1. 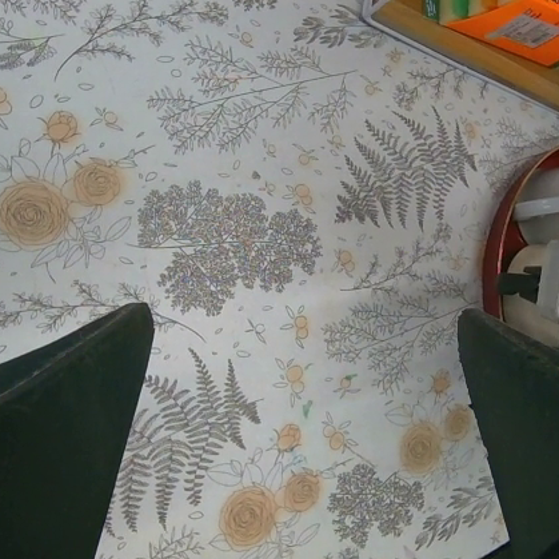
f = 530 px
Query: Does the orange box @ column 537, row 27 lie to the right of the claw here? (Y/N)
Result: Y.
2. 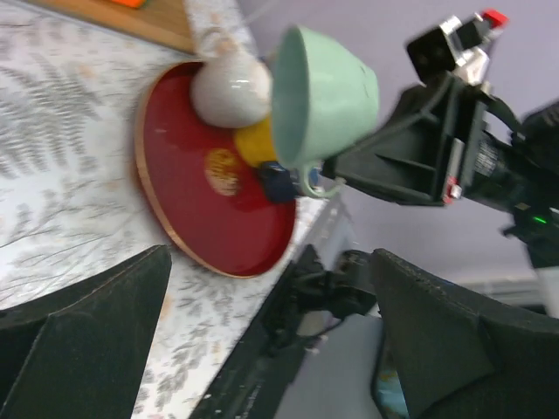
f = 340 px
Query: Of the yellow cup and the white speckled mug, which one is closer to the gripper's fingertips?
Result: white speckled mug
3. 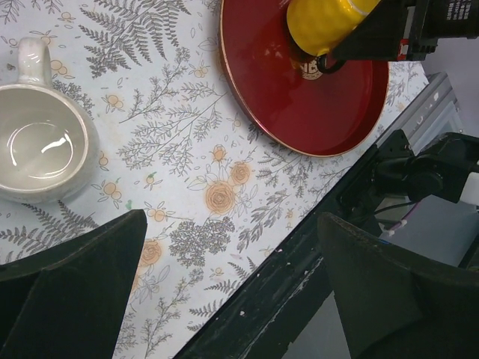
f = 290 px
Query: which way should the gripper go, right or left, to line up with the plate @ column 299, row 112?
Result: right
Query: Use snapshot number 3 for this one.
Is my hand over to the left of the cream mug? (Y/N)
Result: N.
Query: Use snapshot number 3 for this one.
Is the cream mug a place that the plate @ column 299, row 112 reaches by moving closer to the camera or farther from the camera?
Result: closer
